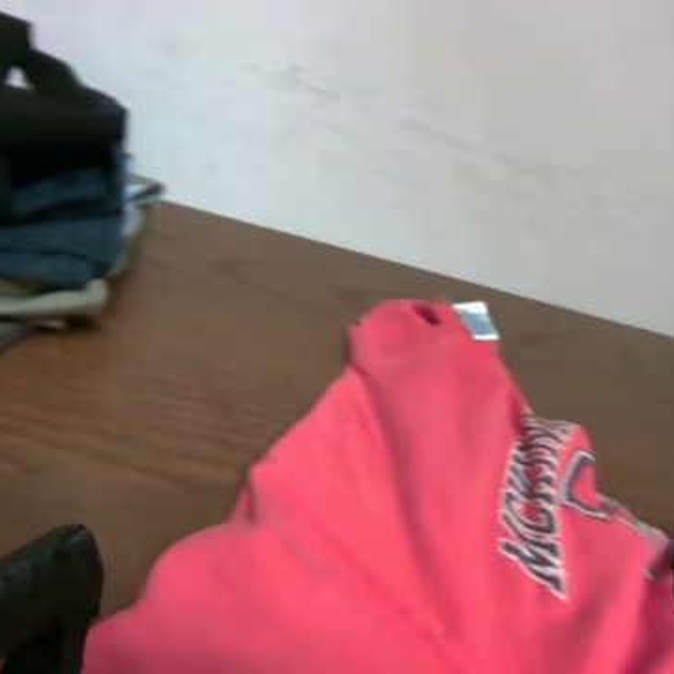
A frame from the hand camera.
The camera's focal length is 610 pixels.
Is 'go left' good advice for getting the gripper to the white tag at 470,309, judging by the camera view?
no
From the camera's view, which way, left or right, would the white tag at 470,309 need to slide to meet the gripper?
left
